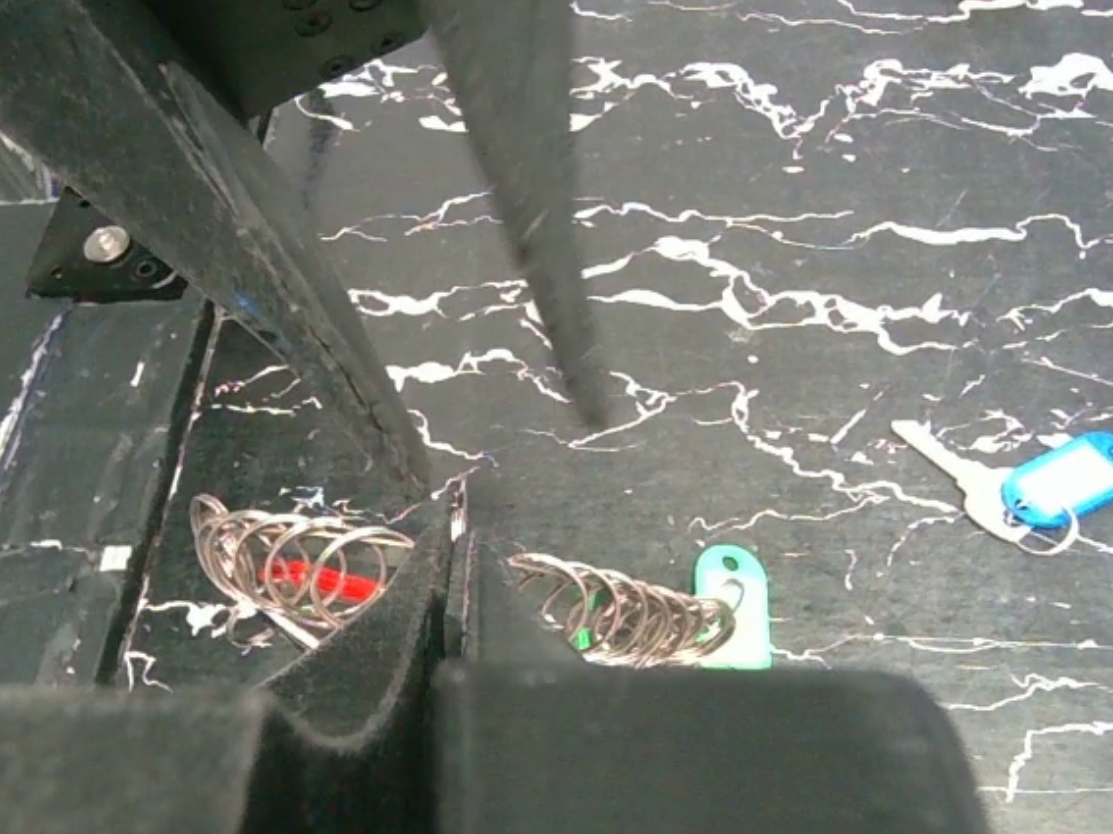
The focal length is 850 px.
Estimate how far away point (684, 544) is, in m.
0.277
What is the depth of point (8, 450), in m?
0.324
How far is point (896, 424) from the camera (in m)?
0.290
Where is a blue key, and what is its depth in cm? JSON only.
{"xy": [1062, 485], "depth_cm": 26.9}
